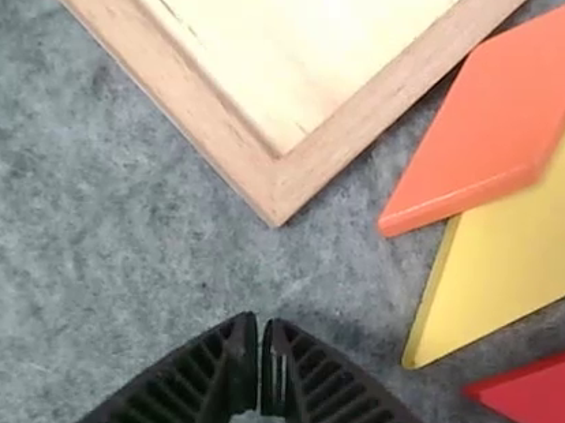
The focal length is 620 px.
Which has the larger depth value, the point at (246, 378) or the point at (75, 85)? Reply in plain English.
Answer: The point at (75, 85) is the more distant one.
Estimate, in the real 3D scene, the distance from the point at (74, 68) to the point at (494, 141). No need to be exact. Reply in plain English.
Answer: Around 93 mm, point to point.
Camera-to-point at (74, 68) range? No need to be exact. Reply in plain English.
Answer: Roughly 138 mm from the viewpoint.
